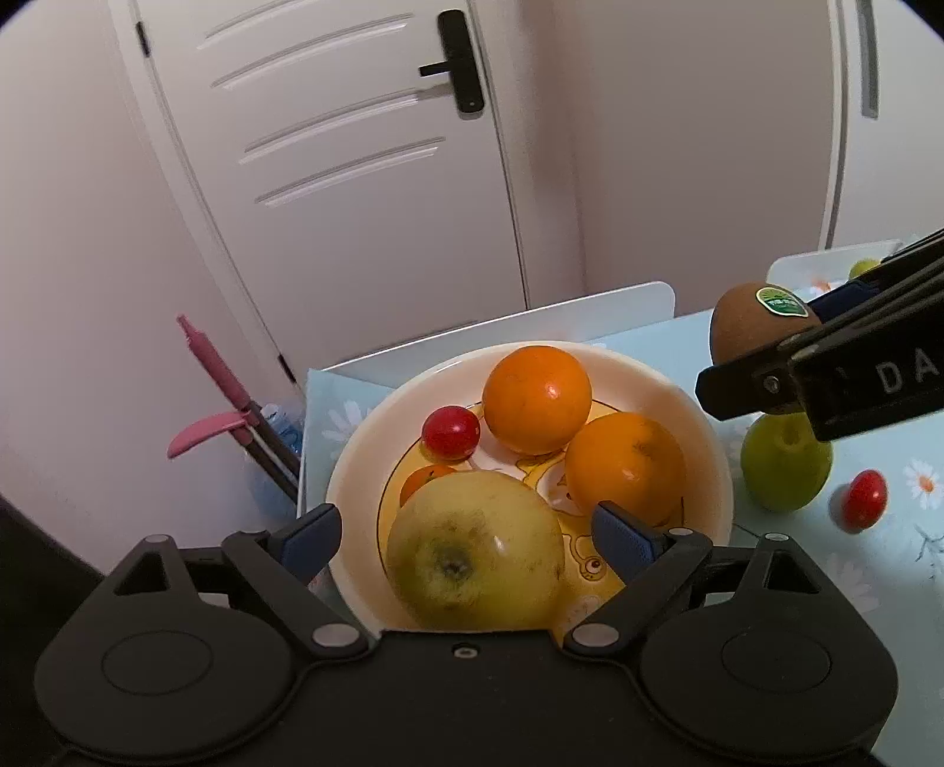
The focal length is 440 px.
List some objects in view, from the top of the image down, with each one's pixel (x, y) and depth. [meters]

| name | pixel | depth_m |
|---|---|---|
| white door | [348, 191] | 0.980 |
| pink handled stick | [199, 344] | 0.346 |
| orange fruit | [536, 399] | 0.219 |
| pink handled stick | [235, 423] | 0.413 |
| clear plastic bottle | [289, 432] | 0.800 |
| red cherry tomato | [452, 433] | 0.243 |
| orange fruit | [630, 461] | 0.179 |
| green apple | [784, 467] | 0.170 |
| orange fruit | [423, 475] | 0.216 |
| white bowl | [361, 475] | 0.238 |
| green apple | [482, 550] | 0.143 |

